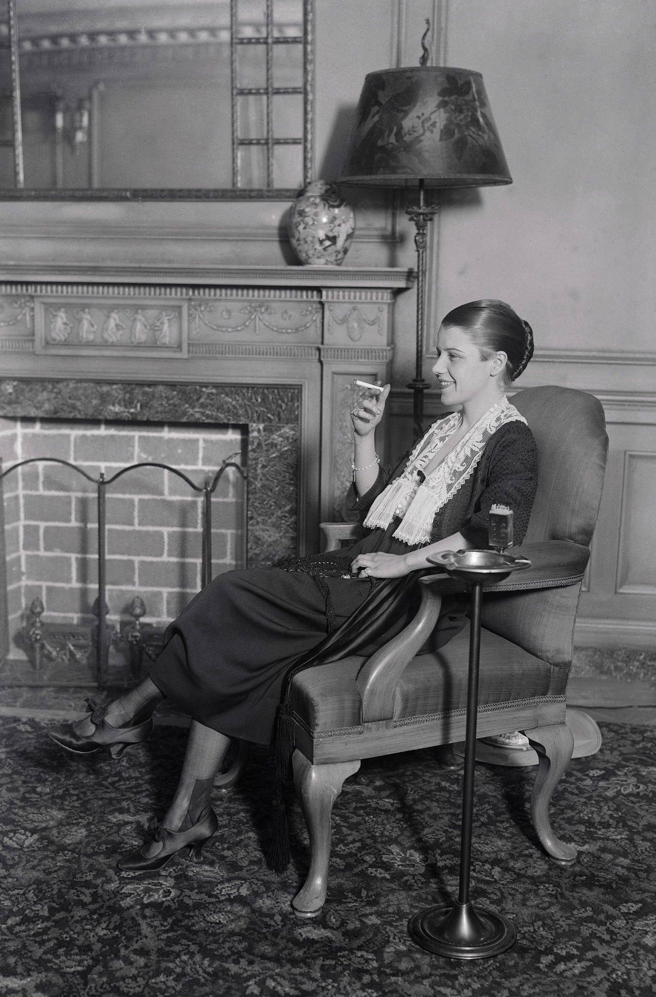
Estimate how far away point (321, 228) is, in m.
3.285
